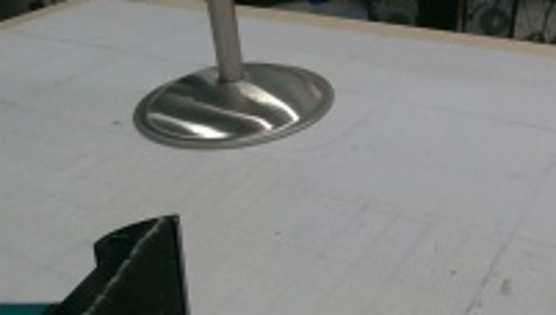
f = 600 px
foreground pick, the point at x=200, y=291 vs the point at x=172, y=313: The point at x=172, y=313.
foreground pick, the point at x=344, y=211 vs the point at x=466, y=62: The point at x=344, y=211.
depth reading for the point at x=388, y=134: 400 mm.
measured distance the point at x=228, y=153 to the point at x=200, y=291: 135 mm.
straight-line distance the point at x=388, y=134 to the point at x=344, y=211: 95 mm.
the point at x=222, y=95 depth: 452 mm.
